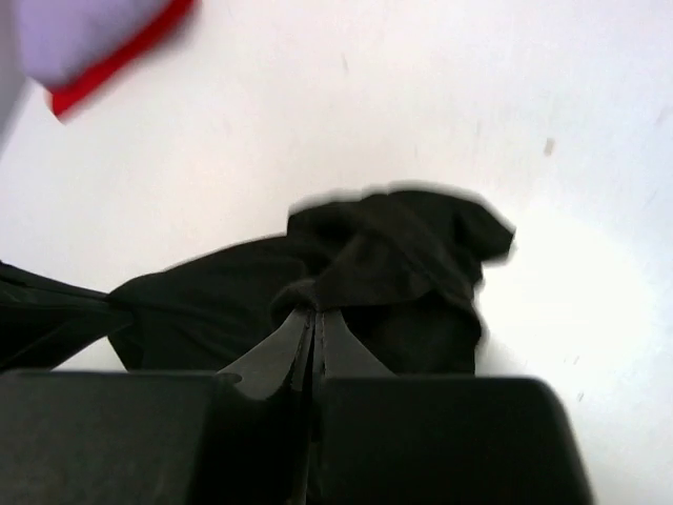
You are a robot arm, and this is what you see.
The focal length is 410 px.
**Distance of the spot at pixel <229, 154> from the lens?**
about 42.0 cm

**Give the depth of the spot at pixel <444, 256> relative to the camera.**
about 27.4 cm

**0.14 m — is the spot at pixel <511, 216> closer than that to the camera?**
no

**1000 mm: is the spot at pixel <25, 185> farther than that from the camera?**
no

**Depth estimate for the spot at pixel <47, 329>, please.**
about 25.1 cm

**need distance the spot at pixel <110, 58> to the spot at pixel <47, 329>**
about 40.8 cm

